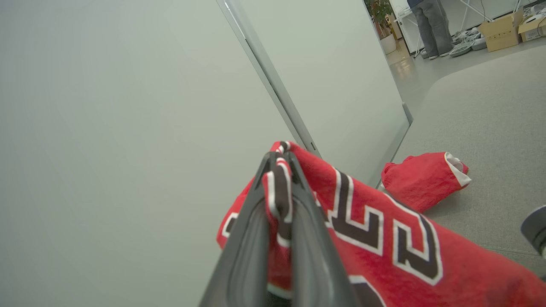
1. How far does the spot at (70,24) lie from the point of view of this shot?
382 mm.
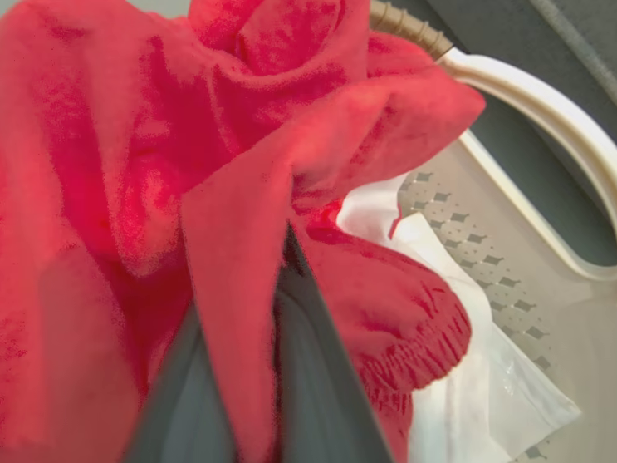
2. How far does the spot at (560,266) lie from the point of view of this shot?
183 mm.
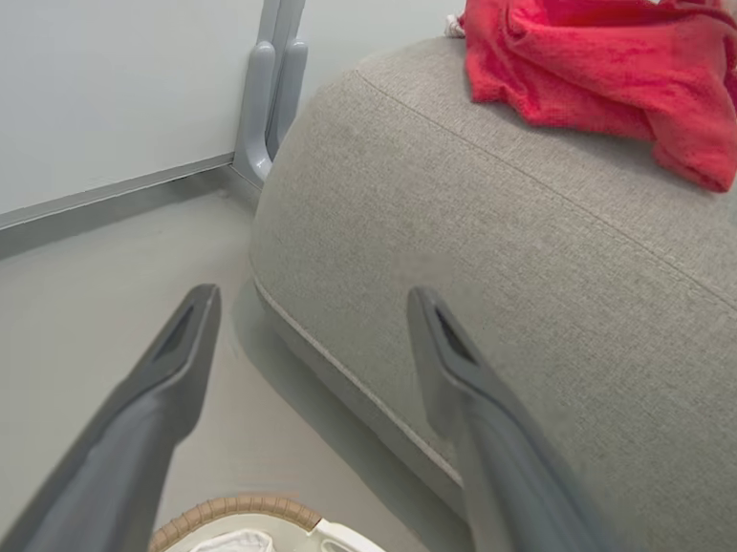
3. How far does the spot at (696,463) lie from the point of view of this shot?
271 mm.
